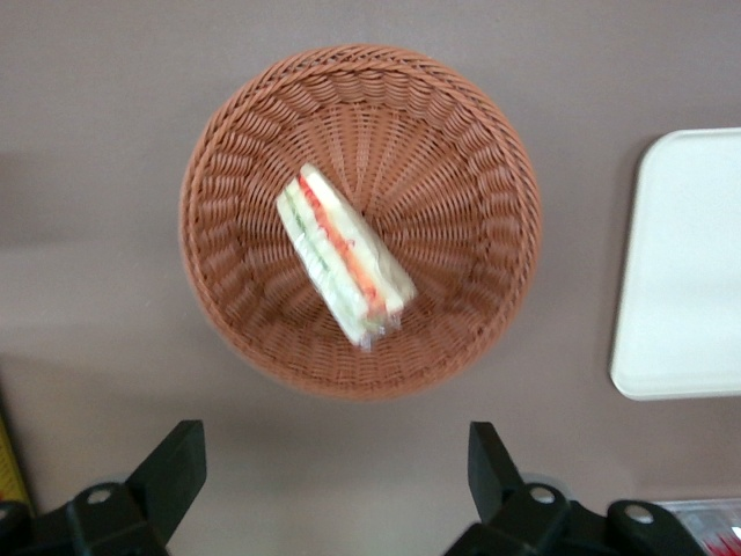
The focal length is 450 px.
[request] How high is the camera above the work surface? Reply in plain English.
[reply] It's 16 inches up.
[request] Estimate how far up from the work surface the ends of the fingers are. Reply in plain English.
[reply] I'd estimate 11 inches.
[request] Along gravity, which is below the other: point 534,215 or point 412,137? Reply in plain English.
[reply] Point 412,137 is lower.
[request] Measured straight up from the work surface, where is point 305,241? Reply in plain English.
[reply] It's 3 inches up.
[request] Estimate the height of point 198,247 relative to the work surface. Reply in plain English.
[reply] Its height is 2 inches.
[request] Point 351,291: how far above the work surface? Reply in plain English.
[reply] Its height is 5 inches.
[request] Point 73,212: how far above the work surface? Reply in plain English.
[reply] Its height is 0 inches.
